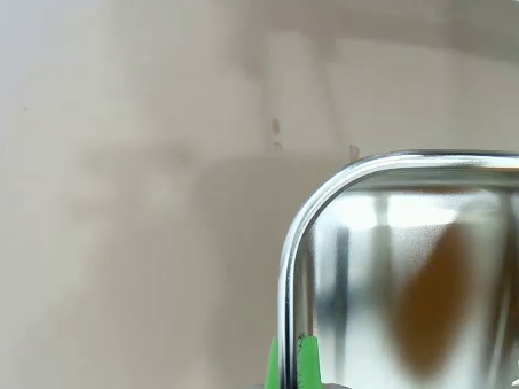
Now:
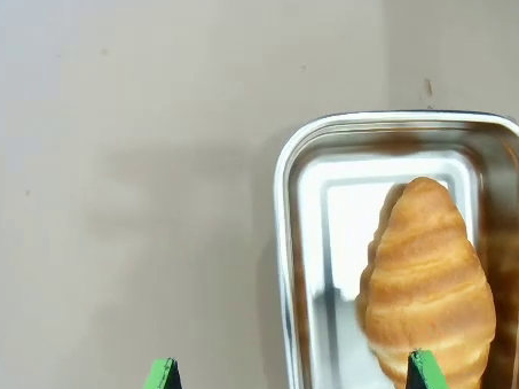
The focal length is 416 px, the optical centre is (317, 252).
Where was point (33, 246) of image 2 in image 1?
out of view
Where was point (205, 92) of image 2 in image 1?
[96, 142]
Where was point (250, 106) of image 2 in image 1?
[129, 152]
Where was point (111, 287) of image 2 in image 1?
[35, 296]
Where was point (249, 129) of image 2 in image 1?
[129, 170]
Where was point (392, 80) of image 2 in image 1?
[242, 123]
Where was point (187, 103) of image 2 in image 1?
[83, 152]
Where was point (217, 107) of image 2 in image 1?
[105, 154]
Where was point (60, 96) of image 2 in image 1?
out of view
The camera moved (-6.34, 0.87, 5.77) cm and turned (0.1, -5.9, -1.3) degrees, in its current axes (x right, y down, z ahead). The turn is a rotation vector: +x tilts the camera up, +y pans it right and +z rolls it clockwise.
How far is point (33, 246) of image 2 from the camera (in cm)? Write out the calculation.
Match in image 1: out of view, so can't triangulate
Depth by eye ≈ 21.4 cm
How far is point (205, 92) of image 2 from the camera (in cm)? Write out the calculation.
Match in image 1: (96, 142)
Lens distortion: too large to triangulate
Depth by eye ≈ 21.2 cm
